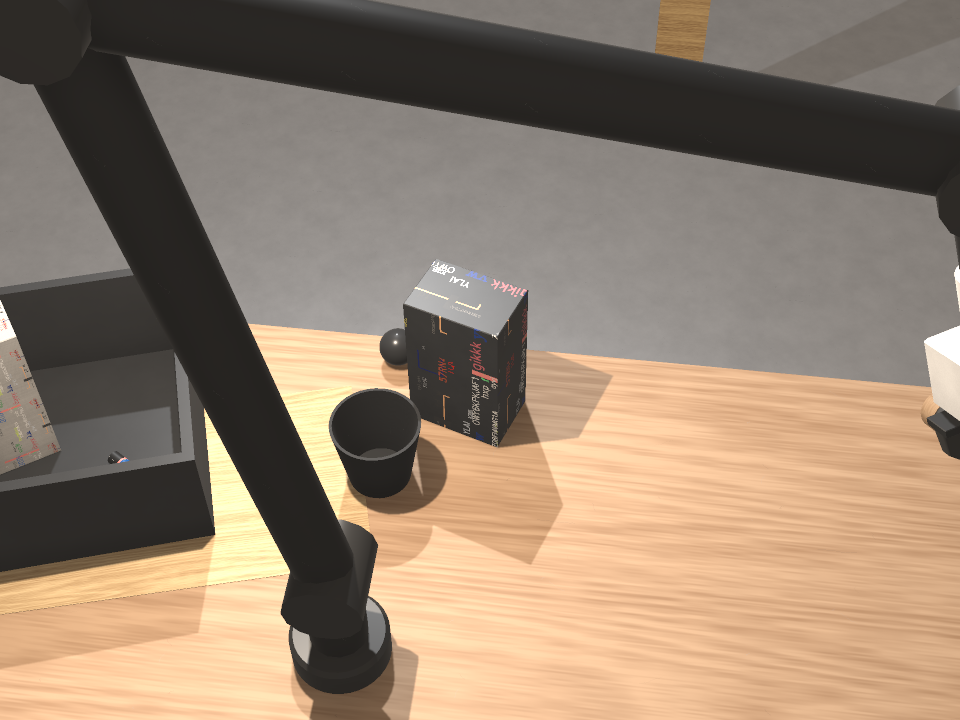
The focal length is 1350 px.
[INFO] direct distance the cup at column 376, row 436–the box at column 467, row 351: 0.15 meters
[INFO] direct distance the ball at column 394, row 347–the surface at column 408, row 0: 2.15 meters
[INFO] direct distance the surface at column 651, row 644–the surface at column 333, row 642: 0.29 meters
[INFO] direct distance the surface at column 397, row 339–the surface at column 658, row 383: 0.28 meters
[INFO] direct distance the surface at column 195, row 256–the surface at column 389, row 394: 0.50 meters
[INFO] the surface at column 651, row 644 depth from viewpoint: 1.22 meters
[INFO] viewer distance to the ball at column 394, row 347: 1.42 meters
